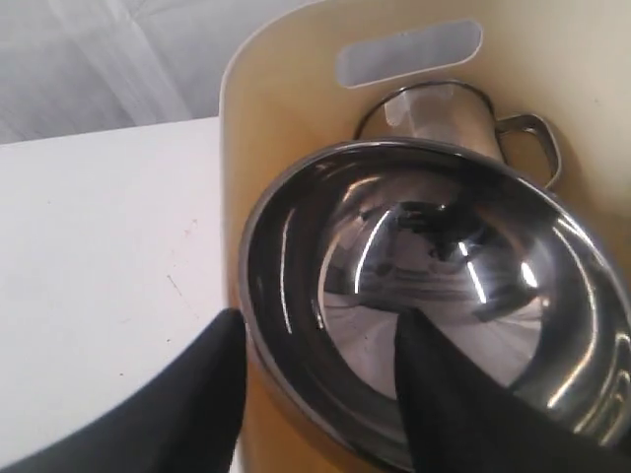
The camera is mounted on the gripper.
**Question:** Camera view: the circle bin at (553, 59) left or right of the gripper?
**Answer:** right

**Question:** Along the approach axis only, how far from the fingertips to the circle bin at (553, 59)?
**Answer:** roughly 15.2 centimeters

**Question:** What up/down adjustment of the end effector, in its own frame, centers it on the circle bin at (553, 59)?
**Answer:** 5.9 centimeters up

